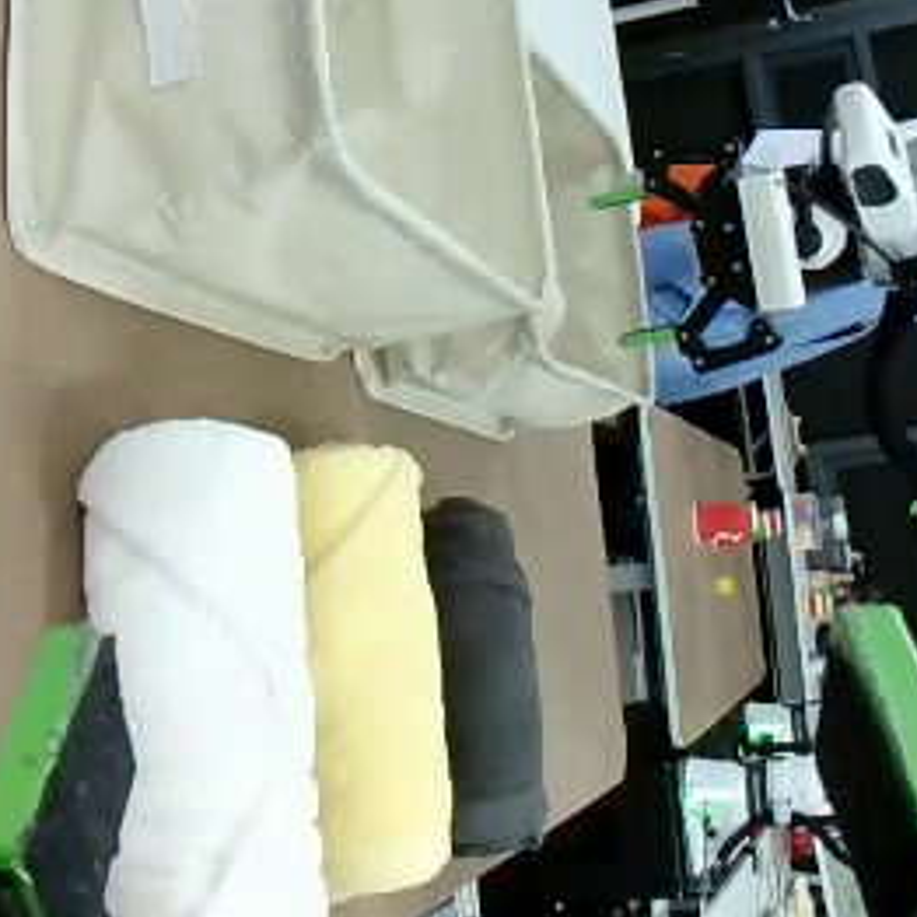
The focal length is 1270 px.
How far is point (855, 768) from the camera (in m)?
0.124
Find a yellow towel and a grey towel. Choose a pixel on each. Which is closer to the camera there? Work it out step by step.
Yellow towel: at (376, 663), depth ≈ 56.3 cm
Grey towel: at (495, 715), depth ≈ 68.9 cm
Depths: 56.3 < 68.9
Answer: yellow towel
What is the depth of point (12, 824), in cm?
10.4
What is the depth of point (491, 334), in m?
0.731
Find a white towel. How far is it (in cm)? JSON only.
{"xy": [190, 502], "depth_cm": 44.1}
